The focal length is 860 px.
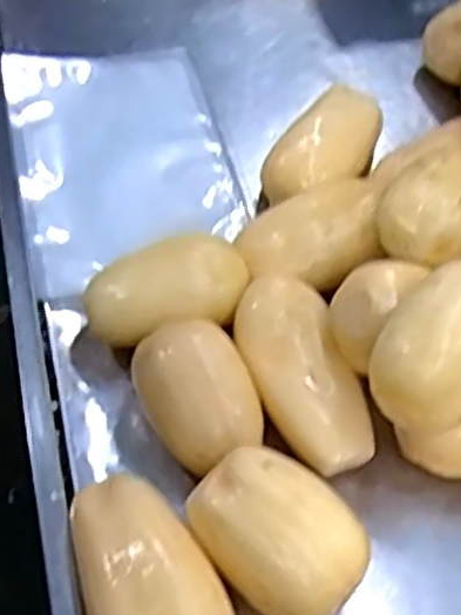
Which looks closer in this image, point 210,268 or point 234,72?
point 210,268

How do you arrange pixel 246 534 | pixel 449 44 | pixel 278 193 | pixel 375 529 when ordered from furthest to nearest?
1. pixel 449 44
2. pixel 278 193
3. pixel 375 529
4. pixel 246 534

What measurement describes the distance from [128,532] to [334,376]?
189 millimetres

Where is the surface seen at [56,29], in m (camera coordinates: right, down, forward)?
(-0.189, -0.302, 0.919)

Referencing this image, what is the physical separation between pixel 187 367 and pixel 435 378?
0.172m

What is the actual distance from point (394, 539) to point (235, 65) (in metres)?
0.506

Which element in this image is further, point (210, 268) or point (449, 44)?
point (449, 44)

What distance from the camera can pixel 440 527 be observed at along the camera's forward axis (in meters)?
0.627

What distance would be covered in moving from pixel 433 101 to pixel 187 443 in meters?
0.491

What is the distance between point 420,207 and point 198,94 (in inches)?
12.28

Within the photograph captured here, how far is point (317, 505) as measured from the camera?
559 millimetres

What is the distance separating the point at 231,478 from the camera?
56.1 centimetres

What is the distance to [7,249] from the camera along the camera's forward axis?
0.711 metres

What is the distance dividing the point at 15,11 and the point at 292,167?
39.1 centimetres

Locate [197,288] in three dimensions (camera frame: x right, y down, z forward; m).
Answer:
(-0.026, -0.015, 0.665)

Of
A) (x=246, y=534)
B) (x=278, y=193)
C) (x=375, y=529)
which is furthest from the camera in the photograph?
(x=278, y=193)

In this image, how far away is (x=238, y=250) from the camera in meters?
0.698

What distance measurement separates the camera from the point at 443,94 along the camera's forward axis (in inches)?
35.87

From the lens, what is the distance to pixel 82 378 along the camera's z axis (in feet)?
2.255

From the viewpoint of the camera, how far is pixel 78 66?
85.6 centimetres

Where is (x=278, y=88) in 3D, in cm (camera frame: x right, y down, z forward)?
(4.8, -22.2, 87.5)

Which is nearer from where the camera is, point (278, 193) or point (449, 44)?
point (278, 193)

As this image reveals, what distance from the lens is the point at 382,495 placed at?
65.1cm
